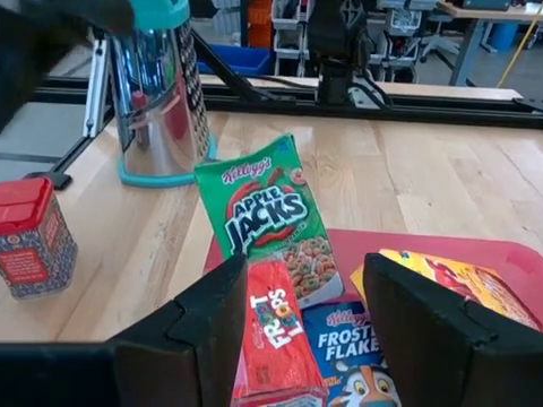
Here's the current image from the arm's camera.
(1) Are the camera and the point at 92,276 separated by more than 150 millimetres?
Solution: yes
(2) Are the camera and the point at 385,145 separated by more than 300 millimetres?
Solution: yes
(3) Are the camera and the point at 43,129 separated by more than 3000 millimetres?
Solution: no
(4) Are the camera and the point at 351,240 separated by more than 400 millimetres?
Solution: no
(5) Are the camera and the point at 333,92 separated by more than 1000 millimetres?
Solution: no
